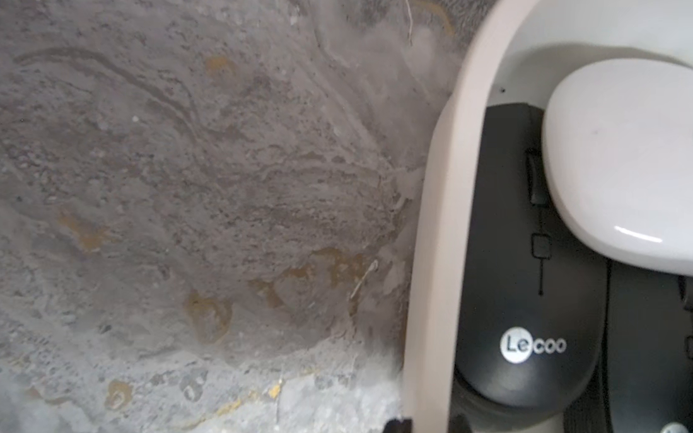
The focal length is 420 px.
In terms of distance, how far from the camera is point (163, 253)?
0.143 meters

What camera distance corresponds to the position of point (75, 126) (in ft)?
0.462

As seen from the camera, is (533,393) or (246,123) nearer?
(533,393)

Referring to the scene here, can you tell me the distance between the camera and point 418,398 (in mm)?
80

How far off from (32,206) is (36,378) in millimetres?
47

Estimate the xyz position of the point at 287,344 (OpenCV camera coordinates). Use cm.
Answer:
(-1.7, 3.9, 14.7)

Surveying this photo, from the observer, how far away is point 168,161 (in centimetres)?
14.1

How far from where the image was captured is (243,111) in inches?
5.55

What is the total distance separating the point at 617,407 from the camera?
116mm

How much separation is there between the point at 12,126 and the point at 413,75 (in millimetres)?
119

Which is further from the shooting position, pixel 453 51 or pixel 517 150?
pixel 453 51

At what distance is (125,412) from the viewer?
5.81 inches

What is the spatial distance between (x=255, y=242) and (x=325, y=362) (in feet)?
0.145

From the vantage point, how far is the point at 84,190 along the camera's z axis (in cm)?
14.2

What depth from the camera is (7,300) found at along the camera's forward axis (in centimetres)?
14.4

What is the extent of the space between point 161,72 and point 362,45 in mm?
62

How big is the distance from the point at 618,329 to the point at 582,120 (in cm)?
6.2

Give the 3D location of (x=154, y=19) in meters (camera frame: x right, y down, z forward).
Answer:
(-0.056, -0.057, 0.139)

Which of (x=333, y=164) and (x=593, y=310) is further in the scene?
(x=333, y=164)

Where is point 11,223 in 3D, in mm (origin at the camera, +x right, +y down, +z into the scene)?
(-94, 1, 143)

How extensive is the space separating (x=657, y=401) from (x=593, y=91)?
0.294ft
